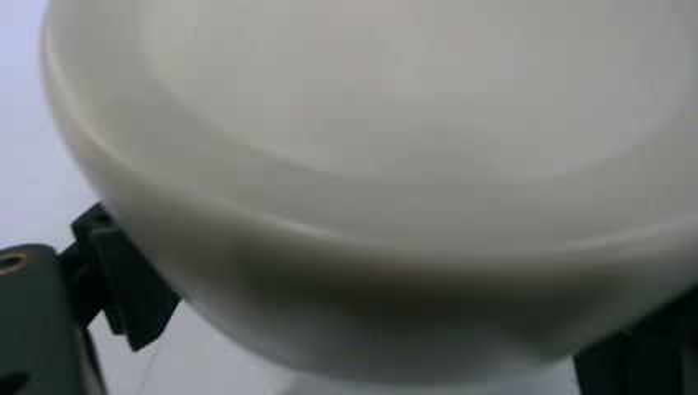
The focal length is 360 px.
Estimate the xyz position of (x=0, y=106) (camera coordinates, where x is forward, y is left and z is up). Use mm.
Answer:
(234, 229, 60)

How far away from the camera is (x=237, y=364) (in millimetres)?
164

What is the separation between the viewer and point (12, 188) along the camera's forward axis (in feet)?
0.662

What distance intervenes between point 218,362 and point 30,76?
24.9 centimetres

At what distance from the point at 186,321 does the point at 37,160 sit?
0.144 metres

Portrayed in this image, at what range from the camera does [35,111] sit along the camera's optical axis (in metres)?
0.235

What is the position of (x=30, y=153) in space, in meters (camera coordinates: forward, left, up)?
(0.216, 0.194, 0.027)

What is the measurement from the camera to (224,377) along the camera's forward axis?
160 mm

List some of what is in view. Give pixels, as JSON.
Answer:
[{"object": "lid", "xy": [371, 165]}]

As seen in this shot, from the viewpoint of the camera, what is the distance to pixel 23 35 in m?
0.278

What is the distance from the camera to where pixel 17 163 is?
0.211 metres

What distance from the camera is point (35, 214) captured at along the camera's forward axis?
7.66 inches

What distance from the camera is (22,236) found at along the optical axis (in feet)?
0.613
